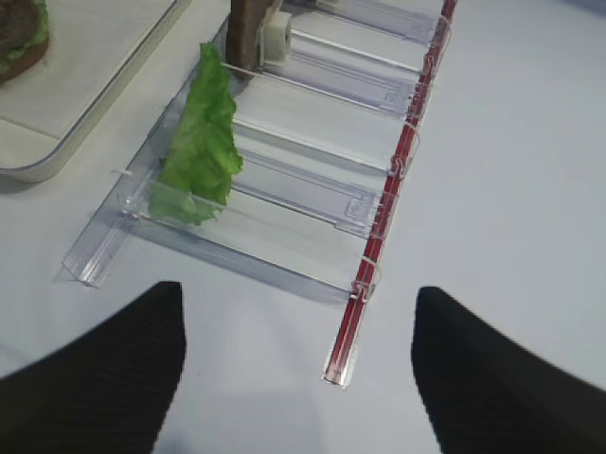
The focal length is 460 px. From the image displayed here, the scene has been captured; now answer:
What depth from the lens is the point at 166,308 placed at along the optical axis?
0.104 meters

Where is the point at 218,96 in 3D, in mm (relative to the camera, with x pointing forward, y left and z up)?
(261, 49, 66)

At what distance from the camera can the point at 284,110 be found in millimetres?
380

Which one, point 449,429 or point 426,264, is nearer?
point 449,429

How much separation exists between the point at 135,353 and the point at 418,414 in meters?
0.226

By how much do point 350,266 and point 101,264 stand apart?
16.3 centimetres

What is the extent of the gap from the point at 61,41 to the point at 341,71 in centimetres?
23.8

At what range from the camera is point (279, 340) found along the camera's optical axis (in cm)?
28.6

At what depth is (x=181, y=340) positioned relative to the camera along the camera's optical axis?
11.8 centimetres

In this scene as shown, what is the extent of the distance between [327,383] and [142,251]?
0.481 feet

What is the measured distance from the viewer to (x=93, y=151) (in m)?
0.344

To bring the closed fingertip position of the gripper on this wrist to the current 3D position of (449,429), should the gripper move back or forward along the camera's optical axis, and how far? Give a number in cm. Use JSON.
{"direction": "back", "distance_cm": 2.3}

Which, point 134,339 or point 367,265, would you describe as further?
point 367,265

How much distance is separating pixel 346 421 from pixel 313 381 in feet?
0.092

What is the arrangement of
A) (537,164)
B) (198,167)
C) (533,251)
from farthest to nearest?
1. (537,164)
2. (533,251)
3. (198,167)

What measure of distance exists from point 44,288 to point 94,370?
253 mm

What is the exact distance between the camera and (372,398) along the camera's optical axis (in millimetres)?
273

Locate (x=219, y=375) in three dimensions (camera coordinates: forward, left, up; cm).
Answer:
(27.3, 5.1, -9.6)

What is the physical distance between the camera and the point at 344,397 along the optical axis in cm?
27.2

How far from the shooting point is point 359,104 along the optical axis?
1.277 ft

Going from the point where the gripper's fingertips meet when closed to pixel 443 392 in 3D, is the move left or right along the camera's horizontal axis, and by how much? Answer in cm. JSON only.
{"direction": "right", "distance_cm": 3.1}

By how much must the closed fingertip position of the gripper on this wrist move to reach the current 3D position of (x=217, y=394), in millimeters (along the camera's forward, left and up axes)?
(145, 50, -80)

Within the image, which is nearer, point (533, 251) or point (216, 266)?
point (216, 266)

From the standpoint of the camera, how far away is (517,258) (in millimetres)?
328

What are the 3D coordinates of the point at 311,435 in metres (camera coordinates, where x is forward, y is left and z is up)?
(0.261, -0.003, -0.125)

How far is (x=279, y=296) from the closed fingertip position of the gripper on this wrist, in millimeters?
181

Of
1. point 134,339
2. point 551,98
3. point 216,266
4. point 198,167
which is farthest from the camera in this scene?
point 551,98
